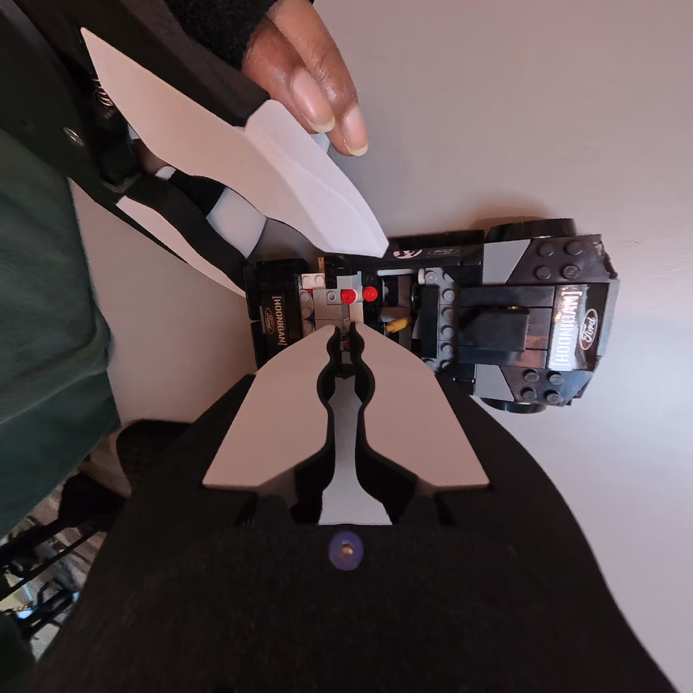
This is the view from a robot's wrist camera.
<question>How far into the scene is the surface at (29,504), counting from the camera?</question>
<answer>24.0 centimetres.</answer>
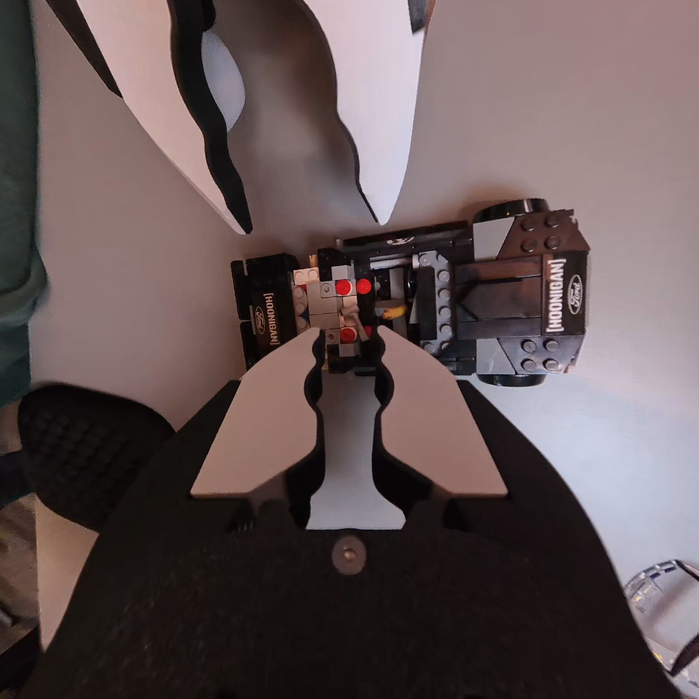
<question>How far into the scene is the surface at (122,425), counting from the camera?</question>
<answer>22.7 centimetres.</answer>
